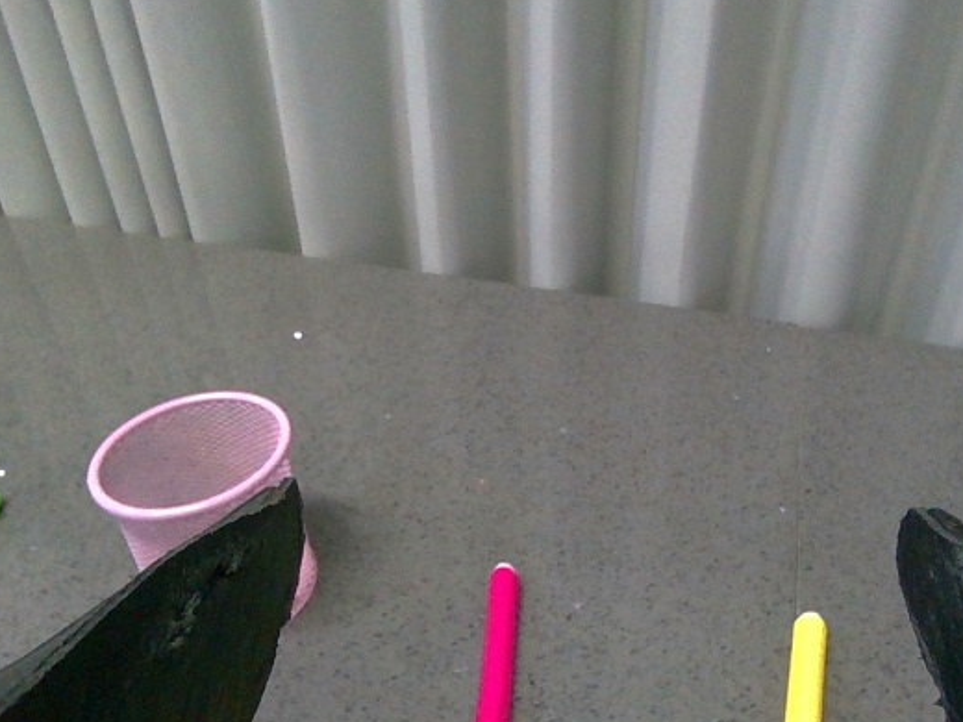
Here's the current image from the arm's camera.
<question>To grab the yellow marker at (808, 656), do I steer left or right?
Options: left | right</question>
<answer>right</answer>
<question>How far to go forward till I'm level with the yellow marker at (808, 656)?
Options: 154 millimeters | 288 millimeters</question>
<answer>154 millimeters</answer>
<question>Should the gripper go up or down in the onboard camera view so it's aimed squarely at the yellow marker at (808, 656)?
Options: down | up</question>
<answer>down</answer>
